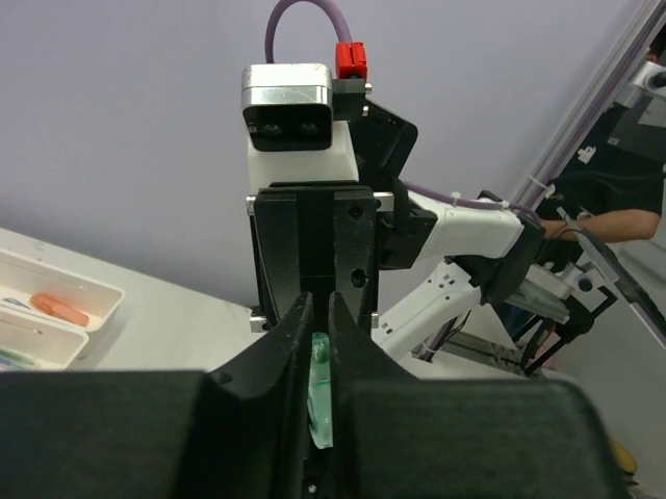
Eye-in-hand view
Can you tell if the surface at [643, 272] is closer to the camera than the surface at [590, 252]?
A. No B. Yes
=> A
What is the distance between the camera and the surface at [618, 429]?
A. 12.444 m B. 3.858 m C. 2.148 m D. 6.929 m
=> C
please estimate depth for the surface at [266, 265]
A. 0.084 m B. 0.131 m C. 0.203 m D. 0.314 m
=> C
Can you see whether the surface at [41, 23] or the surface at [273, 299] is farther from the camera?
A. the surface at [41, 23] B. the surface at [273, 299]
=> A
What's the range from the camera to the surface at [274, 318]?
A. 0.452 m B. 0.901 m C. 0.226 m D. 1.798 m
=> C
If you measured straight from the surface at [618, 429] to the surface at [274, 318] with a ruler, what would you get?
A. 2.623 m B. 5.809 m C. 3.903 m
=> A
